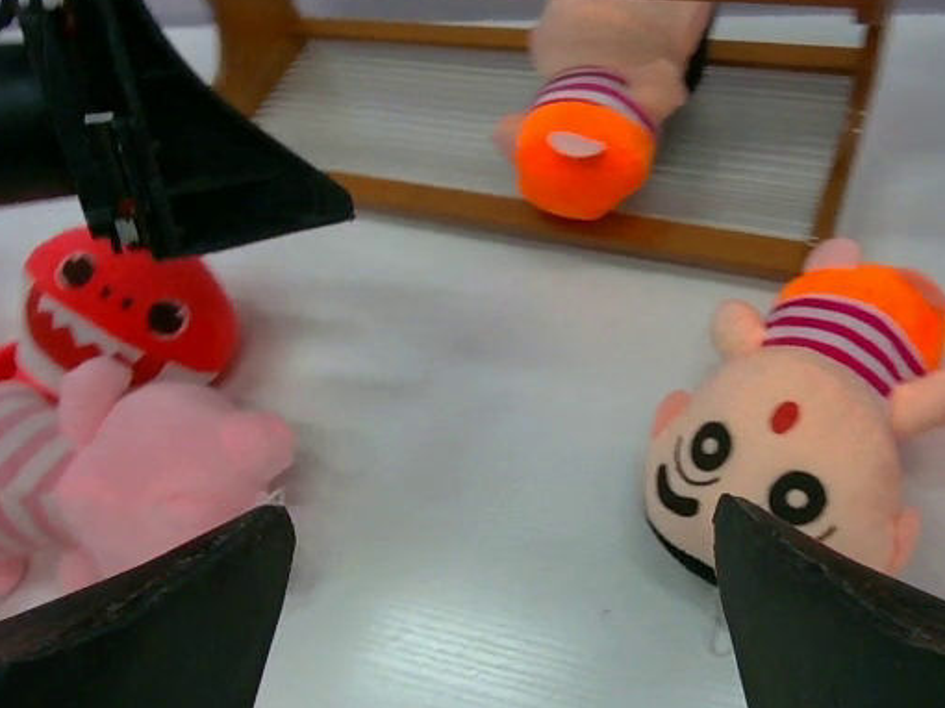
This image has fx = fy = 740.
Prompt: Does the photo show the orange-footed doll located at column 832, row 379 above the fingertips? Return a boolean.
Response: True.

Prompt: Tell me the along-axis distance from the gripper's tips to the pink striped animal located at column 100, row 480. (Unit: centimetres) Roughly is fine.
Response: 13 cm.

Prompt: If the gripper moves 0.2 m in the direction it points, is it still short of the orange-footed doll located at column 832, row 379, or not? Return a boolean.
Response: False

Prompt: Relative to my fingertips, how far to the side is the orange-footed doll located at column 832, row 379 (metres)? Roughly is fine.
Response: Right: 0.13 m.

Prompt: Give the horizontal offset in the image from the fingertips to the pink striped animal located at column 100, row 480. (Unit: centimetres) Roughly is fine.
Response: Left: 21 cm.

